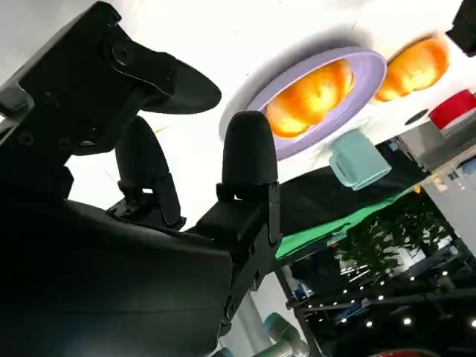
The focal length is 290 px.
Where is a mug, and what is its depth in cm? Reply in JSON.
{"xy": [358, 159], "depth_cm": 51.6}
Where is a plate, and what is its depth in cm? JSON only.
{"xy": [368, 82], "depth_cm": 34.4}
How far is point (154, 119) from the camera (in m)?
0.25
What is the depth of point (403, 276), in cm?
391.8
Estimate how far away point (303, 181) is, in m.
0.99
